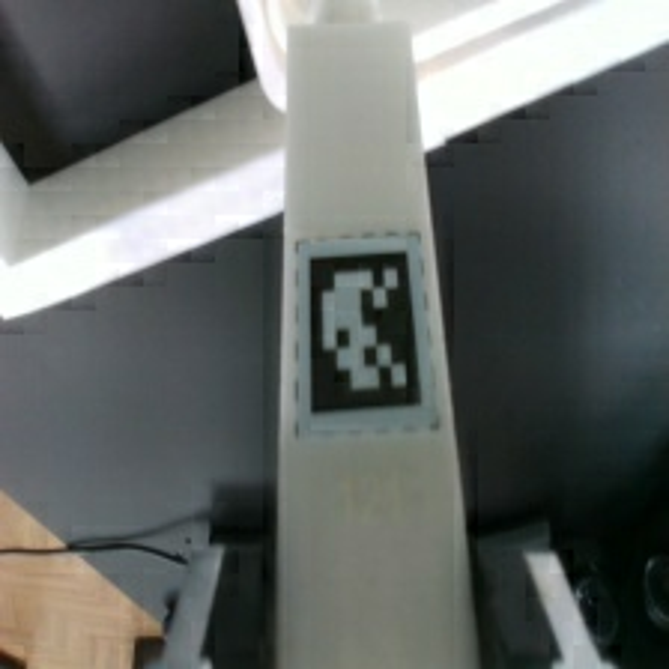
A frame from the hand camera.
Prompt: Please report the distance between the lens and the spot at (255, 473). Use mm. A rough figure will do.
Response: 403 millimeters.

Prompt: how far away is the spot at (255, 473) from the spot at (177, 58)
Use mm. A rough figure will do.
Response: 237 millimeters.

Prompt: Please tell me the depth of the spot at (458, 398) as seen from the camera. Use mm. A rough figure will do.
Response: 357 millimeters.

